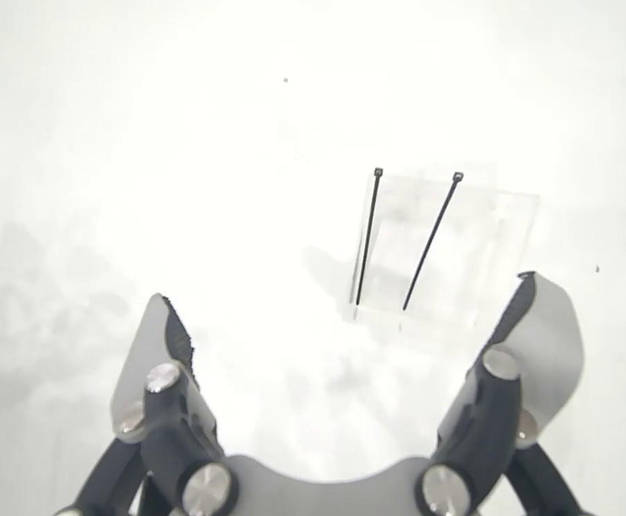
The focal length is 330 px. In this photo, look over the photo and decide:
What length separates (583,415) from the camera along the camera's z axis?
187 millimetres

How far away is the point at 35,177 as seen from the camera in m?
0.300

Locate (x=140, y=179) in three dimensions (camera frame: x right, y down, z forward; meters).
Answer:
(-0.139, -0.063, 0.271)

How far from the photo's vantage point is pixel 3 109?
0.303 metres

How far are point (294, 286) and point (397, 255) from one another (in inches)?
3.16

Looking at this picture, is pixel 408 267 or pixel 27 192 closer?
pixel 408 267

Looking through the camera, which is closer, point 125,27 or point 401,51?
point 401,51

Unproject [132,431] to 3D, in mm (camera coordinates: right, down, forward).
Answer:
(-41, 40, 70)

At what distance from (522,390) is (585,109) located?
0.672 feet

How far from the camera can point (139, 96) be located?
265 mm

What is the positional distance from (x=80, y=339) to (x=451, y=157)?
35.2 cm

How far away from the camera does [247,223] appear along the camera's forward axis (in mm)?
247

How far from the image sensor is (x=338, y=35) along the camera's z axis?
21.8cm

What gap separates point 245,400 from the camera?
0.834 ft

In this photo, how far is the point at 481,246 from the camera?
20.2cm

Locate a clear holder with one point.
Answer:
(497, 243)

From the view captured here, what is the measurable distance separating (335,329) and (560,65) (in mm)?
218

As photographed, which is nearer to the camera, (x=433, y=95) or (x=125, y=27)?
(x=433, y=95)
